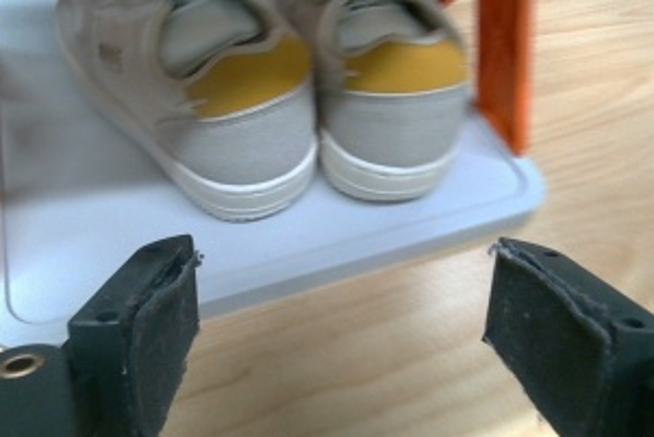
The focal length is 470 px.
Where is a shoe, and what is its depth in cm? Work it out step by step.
Pixel: (372, 25)
Opposite edges: (317, 98), (464, 58)
Apparent size = √((464 − 317)² + (98 − 58)²) = 152 px
Physical size ≈ 5.6 cm
Depth = focal length × physical size ÷ apparent size = 470 × 5.6 ÷ 152 = 17.3 cm
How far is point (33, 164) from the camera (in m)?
0.204
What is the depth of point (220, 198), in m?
0.186
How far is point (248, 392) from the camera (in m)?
0.167
